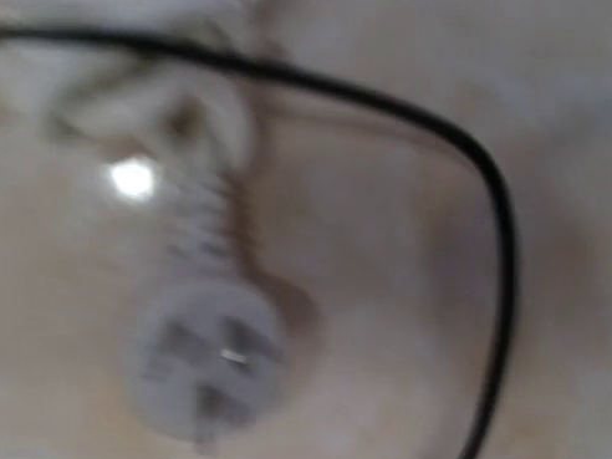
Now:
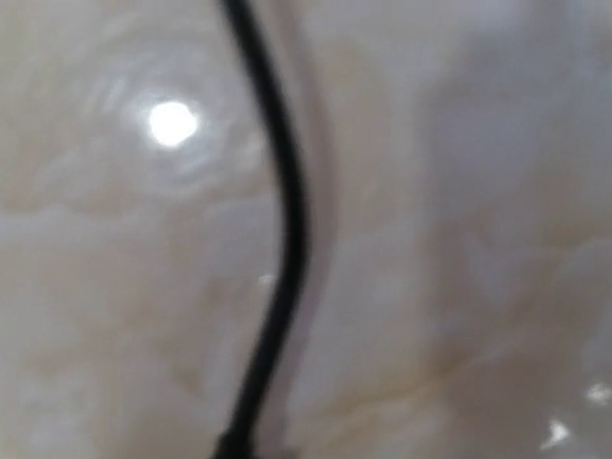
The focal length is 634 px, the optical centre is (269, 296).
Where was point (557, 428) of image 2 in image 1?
out of view
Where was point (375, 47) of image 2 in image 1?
out of view
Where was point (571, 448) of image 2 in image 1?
out of view
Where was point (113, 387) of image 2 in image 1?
out of view
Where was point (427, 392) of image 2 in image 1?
out of view
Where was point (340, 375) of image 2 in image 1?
out of view
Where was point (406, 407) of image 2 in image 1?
out of view
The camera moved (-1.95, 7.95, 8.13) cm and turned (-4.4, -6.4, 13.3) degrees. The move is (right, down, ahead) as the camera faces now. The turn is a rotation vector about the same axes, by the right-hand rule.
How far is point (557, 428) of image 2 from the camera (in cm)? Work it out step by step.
Match in image 1: out of view, so can't triangulate
Estimated depth ≈ 9.0 cm
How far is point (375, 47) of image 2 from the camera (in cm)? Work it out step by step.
Match in image 1: out of view, so can't triangulate
Estimated depth ≈ 8.2 cm
